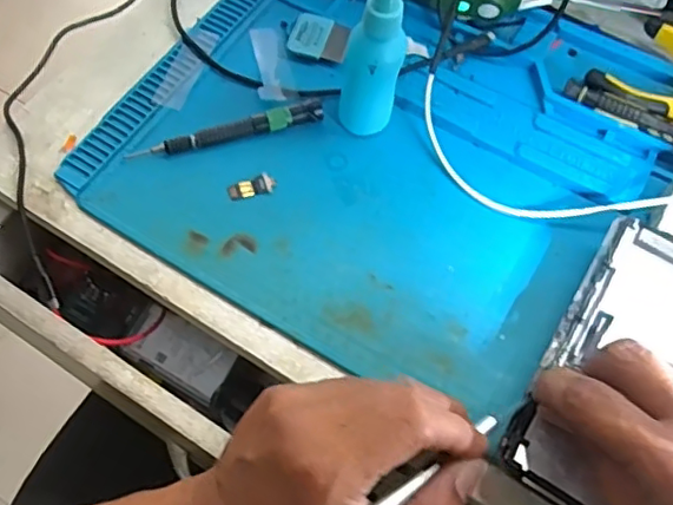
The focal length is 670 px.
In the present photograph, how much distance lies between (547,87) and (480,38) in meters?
0.06

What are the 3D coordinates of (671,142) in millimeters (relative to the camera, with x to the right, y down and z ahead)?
(219, -73, 464)

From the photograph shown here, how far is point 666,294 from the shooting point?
38.6 centimetres

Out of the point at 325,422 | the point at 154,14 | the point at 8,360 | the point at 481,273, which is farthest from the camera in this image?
the point at 8,360

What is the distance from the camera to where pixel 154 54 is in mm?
470

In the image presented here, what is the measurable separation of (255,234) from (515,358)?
0.17 meters

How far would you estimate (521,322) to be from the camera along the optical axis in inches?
15.70

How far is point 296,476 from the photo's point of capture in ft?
0.89

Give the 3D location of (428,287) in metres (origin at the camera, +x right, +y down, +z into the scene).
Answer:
(0.053, 0.021, 0.404)

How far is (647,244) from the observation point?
39.9cm

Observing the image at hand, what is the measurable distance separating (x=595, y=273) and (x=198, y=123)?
0.871ft

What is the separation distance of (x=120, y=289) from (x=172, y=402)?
0.10 metres

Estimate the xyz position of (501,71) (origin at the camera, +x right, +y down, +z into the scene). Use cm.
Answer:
(11.7, -13.1, 49.3)

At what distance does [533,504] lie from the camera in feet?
1.14

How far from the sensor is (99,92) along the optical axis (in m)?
0.45

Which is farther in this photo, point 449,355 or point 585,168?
point 585,168

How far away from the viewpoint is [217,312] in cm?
38.5

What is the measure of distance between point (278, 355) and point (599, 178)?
0.24 metres

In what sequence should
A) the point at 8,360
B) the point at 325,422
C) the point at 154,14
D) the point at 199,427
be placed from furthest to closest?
1. the point at 8,360
2. the point at 154,14
3. the point at 199,427
4. the point at 325,422

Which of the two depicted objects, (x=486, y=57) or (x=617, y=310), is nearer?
(x=617, y=310)

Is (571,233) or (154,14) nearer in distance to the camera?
(571,233)

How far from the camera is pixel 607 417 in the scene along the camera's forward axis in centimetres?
28.6

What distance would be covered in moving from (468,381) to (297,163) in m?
0.17
